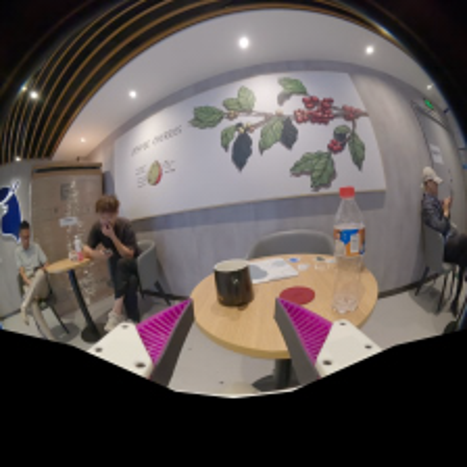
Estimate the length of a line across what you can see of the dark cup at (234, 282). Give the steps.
Physical span ≈ 8.6 cm
Edges: (215, 282), (251, 282)
Span in pixels = 251 - 215 = 36 px
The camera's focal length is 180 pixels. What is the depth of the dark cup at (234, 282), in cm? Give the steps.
Depth = focal length × physical span / span in pixels = 180 × 8.6 / 36 = 43.0 cm
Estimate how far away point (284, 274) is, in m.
0.574
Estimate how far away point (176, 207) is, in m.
1.772
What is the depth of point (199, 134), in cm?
151.8
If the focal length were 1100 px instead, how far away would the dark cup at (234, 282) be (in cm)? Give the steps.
Depth = focal length × physical span / span in pixels = 1100 × 8.6 / 36 = 262.8 cm
